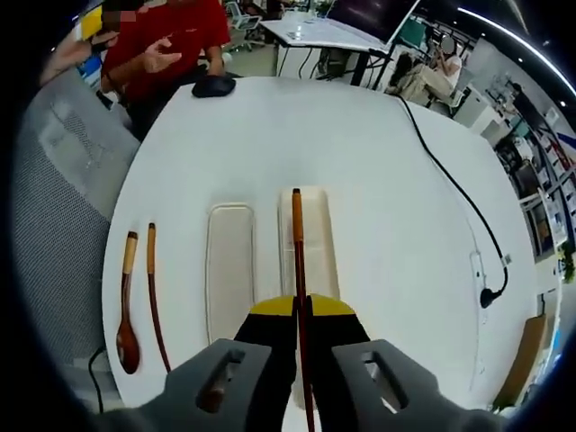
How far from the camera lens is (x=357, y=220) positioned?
0.225 m

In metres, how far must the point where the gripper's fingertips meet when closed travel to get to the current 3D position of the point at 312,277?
0.058

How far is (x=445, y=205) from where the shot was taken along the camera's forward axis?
0.260 metres

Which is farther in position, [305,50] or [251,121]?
[305,50]

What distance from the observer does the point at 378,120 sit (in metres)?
0.335

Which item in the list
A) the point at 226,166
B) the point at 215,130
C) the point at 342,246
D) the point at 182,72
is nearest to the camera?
the point at 342,246

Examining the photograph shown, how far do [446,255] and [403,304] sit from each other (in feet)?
0.379

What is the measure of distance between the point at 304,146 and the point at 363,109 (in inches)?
7.53

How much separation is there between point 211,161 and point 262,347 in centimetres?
24.2

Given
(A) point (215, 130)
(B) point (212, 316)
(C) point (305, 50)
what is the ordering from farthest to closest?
(C) point (305, 50), (A) point (215, 130), (B) point (212, 316)

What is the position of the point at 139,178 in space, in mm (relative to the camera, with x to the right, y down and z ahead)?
(-240, -51, 215)

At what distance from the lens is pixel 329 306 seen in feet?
0.307

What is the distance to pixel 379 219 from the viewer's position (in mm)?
230

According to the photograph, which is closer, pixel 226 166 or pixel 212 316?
pixel 212 316

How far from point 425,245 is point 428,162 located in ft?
0.604

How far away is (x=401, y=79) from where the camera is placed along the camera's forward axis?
1493 mm

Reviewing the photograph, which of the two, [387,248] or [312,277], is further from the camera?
[387,248]

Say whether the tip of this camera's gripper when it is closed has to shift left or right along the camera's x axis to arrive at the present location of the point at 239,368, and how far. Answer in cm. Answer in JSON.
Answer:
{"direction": "left", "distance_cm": 3.1}

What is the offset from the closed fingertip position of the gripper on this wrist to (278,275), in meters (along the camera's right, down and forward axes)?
(-0.030, 0.010, 0.058)

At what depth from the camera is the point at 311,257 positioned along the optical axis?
0.634 feet

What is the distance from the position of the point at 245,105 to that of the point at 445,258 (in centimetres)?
42.3

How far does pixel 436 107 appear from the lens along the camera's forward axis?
1899mm

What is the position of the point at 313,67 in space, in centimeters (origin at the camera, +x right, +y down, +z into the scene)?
(16.6, -145.0, 151.7)

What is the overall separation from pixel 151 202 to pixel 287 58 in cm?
201.0

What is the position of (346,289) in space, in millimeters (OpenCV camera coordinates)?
(53, 83, 187)

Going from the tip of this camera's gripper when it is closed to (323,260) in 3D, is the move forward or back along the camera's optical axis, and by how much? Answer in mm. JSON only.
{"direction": "forward", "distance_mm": 65}

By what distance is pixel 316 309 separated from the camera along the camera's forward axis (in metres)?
0.092
